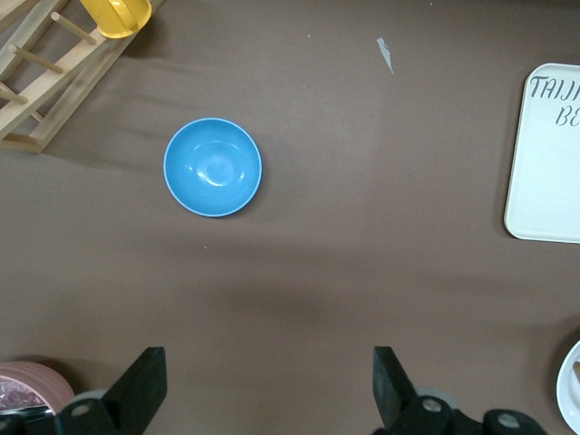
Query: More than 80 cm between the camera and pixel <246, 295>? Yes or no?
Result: No
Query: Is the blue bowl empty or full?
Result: Empty.
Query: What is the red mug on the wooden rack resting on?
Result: The mug is yellow; it's on the wooden rack.
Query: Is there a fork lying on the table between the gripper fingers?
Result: No, there is no fork between the gripper fingers.
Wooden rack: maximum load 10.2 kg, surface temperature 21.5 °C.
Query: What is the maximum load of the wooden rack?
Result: The wooden rack's maximum load is 10.2 kg.
